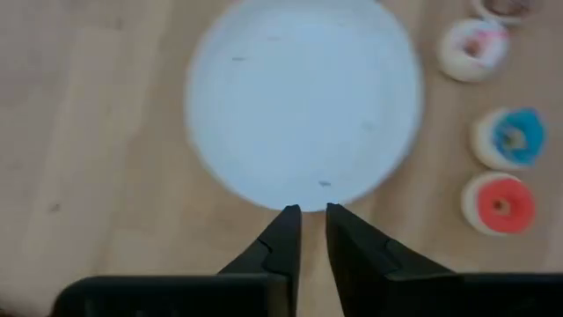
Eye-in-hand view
Q1. Would the small blue-iced donut at (507, 133) be on the left or right hand side of a person facing the camera head-on?
A1. Left.

Q2. Seen from the wrist camera, if the gripper carried a box over to the small blue-iced donut at (507, 133), which way would the gripper move, right or left?
A2. Right.

